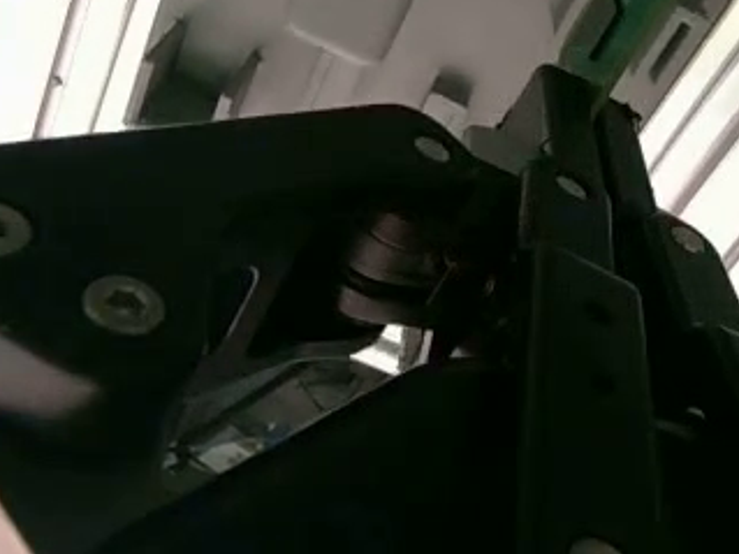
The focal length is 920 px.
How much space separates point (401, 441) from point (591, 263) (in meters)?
0.04

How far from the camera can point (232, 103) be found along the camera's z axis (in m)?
0.41

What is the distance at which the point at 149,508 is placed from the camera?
0.08 meters

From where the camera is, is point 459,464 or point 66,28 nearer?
point 459,464

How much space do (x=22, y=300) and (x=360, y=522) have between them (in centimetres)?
3.1

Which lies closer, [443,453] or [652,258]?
[443,453]

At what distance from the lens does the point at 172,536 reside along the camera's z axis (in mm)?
67

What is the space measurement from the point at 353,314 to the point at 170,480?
0.04 m

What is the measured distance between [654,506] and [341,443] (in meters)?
0.03

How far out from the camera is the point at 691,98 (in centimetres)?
38.2

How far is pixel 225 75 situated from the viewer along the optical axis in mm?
408

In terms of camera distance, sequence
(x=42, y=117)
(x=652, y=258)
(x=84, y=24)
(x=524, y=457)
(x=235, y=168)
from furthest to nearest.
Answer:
(x=42, y=117) > (x=84, y=24) > (x=652, y=258) > (x=235, y=168) > (x=524, y=457)

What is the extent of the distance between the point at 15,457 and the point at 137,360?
0.038 feet

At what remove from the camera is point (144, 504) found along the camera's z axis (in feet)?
0.25

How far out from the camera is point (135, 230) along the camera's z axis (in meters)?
0.09

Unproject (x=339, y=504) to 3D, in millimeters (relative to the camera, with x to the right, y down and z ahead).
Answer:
(-2, 17, 73)

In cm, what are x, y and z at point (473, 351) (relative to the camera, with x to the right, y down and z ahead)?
(1.2, 0.8, 10.6)

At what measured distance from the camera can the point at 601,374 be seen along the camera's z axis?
0.09 meters

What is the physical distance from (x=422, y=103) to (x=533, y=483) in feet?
1.11

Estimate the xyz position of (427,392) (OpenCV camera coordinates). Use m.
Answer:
(0.006, 0.011, 0.086)

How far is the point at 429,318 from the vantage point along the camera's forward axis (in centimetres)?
11.5

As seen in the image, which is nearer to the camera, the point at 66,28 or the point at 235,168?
the point at 235,168

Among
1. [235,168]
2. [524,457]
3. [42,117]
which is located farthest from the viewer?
[42,117]
